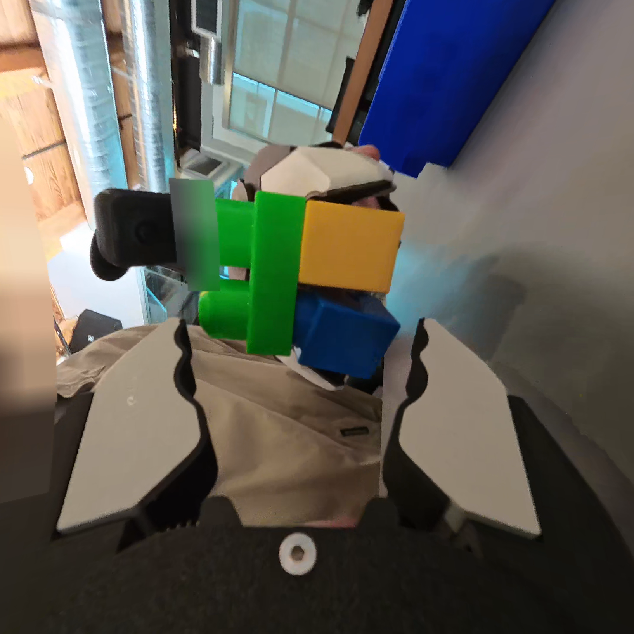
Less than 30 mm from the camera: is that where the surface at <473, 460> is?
no

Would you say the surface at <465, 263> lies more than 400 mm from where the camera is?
no

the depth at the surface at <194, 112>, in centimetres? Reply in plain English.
The depth of the surface at <194, 112> is 437 cm.

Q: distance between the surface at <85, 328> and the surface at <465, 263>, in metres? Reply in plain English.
A string stretched from the surface at <85, 328> to the surface at <465, 263> would measure 4.20 m.

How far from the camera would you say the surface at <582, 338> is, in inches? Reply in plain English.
From where the picture was taken, the surface at <582, 338> is about 5 in away.

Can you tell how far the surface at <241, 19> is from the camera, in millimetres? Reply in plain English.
In camera coordinates, the surface at <241, 19> has a depth of 4159 mm.

